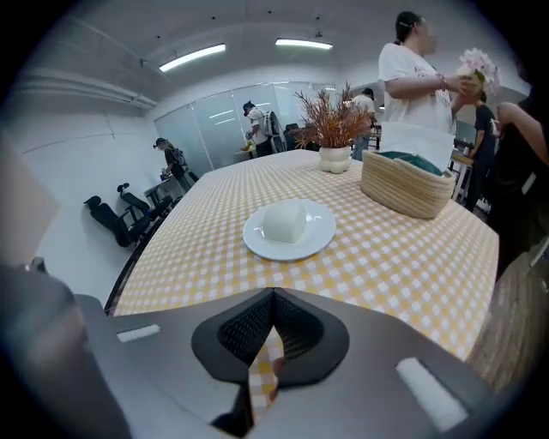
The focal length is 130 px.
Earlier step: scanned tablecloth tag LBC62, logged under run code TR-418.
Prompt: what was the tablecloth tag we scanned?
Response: The tablecloth tag was LBC62.

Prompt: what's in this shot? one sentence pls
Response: A gripper faces a table with a yellow and white checkered cloth holding a white item on a plate, a vase of dried stems and a woven basket, with people standing around the room.

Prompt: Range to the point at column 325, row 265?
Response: about 149 millimetres

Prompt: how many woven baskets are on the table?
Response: Just one

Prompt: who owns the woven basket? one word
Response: Unknown

